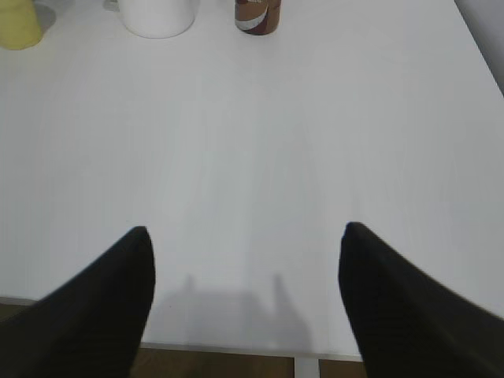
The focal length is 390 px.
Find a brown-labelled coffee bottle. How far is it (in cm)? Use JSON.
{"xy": [257, 15], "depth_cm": 44.6}
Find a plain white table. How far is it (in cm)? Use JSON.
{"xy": [260, 149], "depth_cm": 36.2}
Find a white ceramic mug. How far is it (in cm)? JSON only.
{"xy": [157, 17], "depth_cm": 43.4}
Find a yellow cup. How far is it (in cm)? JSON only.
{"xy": [17, 24], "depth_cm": 40.9}
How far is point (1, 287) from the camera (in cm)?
28.3
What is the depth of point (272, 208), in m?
0.326
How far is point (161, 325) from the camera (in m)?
0.271
